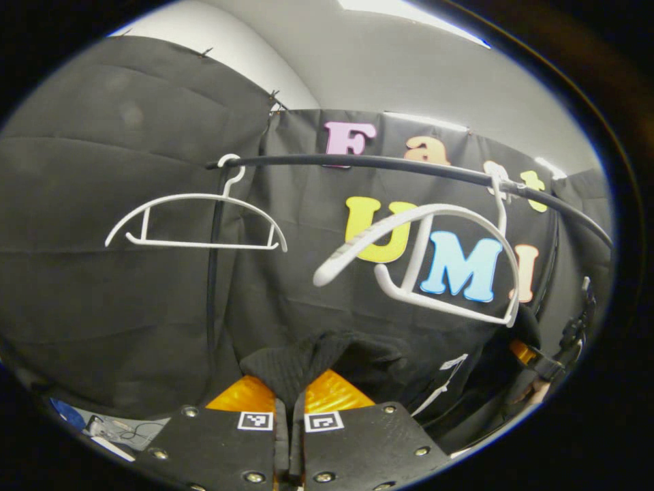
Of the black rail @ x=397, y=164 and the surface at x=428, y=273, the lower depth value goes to the black rail @ x=397, y=164.
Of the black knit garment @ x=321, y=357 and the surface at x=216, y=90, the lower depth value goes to the black knit garment @ x=321, y=357.
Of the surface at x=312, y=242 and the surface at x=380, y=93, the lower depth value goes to the surface at x=312, y=242.
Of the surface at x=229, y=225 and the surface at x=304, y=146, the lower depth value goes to the surface at x=229, y=225.
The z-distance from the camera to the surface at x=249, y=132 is 1.058 meters.
